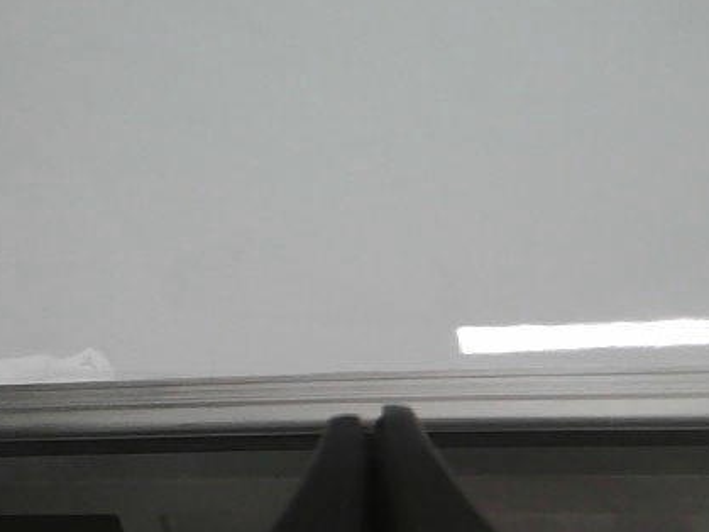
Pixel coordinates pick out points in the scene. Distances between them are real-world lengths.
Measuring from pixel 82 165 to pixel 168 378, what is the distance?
0.306 ft

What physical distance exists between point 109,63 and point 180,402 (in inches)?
5.47

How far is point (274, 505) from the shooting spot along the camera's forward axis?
366mm

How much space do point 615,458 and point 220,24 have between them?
0.722ft

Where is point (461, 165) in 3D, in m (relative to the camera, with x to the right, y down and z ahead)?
(0.039, -0.037, 0.301)

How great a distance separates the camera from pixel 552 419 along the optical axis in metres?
0.28

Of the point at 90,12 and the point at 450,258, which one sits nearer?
the point at 450,258

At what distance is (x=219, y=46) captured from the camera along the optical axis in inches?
12.83

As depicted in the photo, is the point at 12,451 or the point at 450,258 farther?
the point at 12,451

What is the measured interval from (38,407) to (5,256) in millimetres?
63

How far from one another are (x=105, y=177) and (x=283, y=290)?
0.09m

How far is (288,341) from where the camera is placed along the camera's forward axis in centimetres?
30.9

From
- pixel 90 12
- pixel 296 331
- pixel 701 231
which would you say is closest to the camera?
pixel 701 231

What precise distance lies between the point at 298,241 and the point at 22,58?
5.63 inches

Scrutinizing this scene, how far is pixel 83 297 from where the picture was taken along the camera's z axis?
32.9 centimetres

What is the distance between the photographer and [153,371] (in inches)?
12.59

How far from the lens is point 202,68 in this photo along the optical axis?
32.7 centimetres

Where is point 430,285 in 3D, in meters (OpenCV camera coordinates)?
(0.028, 0.007, 0.300)

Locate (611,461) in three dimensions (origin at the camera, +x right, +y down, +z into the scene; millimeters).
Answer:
(92, 69, 296)

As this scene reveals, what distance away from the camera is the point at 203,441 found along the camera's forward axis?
12.39 inches

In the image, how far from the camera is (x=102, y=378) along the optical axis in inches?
12.76

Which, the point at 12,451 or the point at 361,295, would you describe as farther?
the point at 12,451

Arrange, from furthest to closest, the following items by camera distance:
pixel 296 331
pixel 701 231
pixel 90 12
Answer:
pixel 90 12
pixel 296 331
pixel 701 231
